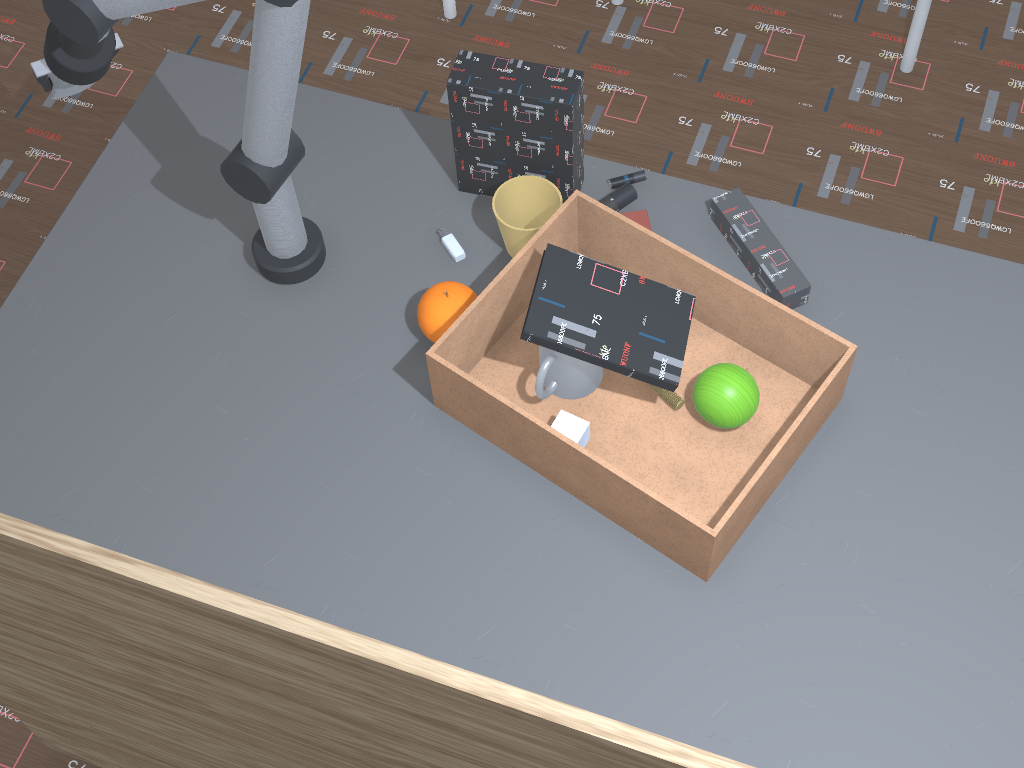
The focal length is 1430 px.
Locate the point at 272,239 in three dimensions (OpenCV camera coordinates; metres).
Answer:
(-0.305, -0.184, 1.825)

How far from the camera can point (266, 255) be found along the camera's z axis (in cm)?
186.0

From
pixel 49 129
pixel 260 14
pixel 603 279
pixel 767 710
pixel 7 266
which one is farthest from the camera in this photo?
pixel 49 129

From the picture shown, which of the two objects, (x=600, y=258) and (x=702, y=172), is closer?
(x=600, y=258)

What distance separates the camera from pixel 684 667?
158.2cm

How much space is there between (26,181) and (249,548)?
1.66 m

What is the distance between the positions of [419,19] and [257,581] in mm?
1903

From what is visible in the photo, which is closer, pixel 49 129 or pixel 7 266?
pixel 7 266

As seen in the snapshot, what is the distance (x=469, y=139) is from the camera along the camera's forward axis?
184.8 cm

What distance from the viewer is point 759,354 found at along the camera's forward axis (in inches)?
70.21

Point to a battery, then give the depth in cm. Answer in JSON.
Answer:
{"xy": [620, 197], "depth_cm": 189.9}

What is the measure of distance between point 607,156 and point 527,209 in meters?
1.16

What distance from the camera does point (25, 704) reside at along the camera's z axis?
2139 millimetres

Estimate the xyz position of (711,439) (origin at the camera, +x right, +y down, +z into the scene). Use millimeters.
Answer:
(241, 67, 1727)

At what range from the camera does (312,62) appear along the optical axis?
318.4 centimetres

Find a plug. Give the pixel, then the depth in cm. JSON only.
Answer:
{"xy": [451, 245], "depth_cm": 188.4}

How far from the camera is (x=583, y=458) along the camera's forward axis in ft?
5.25

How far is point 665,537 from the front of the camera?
1.61 meters

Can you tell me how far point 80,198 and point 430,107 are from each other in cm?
125.4
